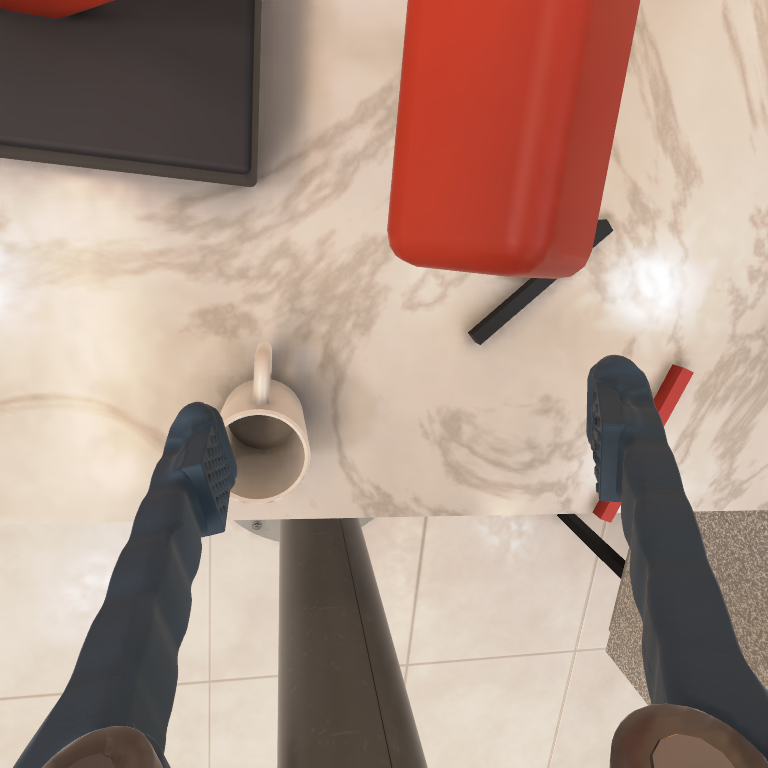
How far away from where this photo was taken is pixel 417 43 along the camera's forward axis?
104mm

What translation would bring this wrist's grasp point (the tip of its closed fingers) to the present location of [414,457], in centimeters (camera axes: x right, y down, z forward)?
(2.2, 5.6, 28.5)

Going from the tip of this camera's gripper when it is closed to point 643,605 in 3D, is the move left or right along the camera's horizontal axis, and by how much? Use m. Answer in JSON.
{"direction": "right", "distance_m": 0.045}

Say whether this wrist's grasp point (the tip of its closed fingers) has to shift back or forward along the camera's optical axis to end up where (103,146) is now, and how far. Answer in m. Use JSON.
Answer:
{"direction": "forward", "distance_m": 0.104}

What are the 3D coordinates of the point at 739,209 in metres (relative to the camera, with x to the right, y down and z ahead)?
(0.327, -0.161, 0.457)

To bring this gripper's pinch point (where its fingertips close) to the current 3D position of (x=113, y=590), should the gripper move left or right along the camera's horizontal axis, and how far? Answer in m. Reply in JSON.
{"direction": "left", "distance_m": 0.062}

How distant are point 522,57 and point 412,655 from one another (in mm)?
1753

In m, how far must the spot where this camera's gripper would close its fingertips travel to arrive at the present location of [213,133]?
0.22

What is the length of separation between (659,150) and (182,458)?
18.32 inches

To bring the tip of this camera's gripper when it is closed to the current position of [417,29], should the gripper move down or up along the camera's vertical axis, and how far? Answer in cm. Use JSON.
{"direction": "up", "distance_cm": 8.6}

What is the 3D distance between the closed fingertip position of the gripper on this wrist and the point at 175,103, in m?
0.24

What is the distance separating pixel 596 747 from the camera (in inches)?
73.58

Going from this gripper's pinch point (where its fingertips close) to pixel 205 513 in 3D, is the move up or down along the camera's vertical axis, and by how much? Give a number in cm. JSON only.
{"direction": "down", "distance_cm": 2.6}

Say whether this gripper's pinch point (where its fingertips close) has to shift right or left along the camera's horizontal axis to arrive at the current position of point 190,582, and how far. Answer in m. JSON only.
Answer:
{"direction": "left", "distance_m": 0.056}

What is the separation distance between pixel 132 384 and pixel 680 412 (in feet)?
1.69

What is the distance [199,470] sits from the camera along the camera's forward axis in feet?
0.47

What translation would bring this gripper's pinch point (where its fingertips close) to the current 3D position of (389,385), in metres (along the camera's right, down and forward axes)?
(-0.001, -0.011, 0.261)

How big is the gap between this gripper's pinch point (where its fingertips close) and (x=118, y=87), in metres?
0.25

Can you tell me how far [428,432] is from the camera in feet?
1.50

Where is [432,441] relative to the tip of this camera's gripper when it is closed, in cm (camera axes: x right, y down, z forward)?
(3.9, 4.1, 28.4)
